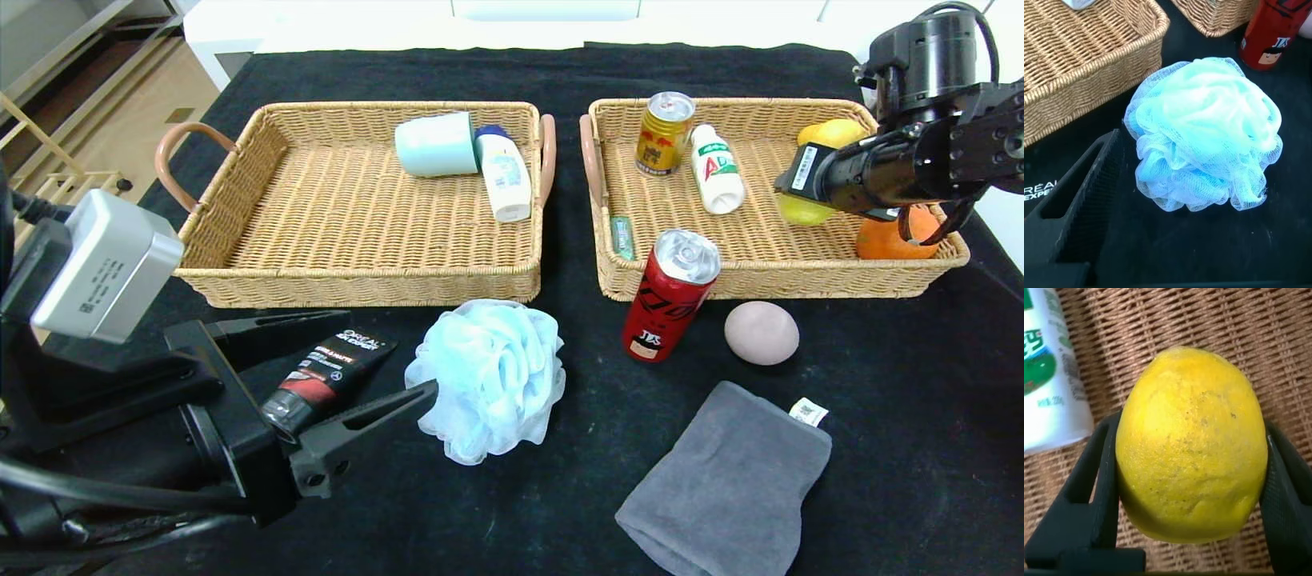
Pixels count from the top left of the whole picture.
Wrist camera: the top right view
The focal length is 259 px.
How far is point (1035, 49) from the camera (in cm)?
29.0
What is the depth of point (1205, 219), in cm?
26.2
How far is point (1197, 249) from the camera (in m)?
0.250
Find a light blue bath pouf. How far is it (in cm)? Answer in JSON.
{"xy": [1202, 132], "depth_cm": 19.2}
